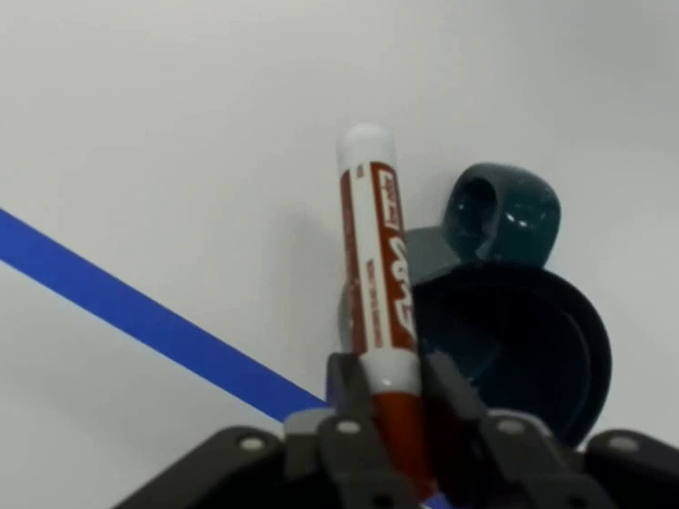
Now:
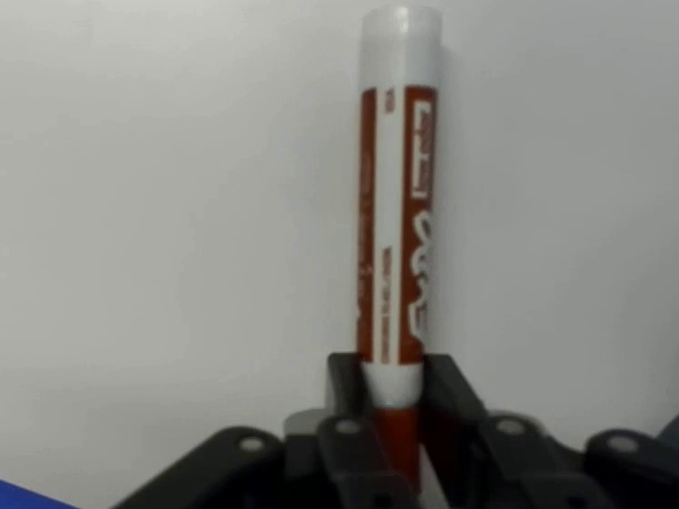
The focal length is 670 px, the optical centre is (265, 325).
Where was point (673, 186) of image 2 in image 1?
[394, 123]
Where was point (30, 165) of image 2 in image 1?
[56, 36]
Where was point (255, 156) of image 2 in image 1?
[181, 58]
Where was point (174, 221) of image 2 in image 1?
[130, 85]
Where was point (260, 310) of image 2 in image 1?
[170, 145]
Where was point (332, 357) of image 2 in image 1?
on the gripper
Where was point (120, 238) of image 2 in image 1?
[99, 88]
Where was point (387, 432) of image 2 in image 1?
on the gripper
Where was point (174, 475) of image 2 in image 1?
on the gripper
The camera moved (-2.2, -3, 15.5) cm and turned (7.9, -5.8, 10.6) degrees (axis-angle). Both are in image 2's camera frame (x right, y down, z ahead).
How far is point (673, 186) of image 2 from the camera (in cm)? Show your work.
Same point in image 1: (394, 123)
Lens distortion: small
Without the rotation = (394, 123) rotated by (-7.9, 5.8, -10.6) degrees = (429, 191)
Disparity in x = 429 - 673 = -244 px
Pixels from centre = 429 - 265 = 164 px
Depth = (focal length * move right - pixels from centre * move ahead) / disparity = (670 * (-2.2) - 164 * 15.5) / (-244) = (-1474 - 2542) / (-244) = -4016 / (-244) = 16.5 cm
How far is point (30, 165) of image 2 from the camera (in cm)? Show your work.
Same point in image 1: (56, 36)
Lens distortion: small
Without the rotation = (56, 36) rotated by (-7.9, 5.8, -10.6) degrees = (98, 180)
Disparity in x = 98 - 30 = 68 px
Pixels from centre = 98 - 265 = -167 px
Depth = (focal length * move right - pixels from centre * move ahead) / disparity = (670 * (-2.2) - (-167) * 15.5) / 68 = (-1474 - (-2588.5)) / 68 = 1114.5 / 68 = 16.4 cm
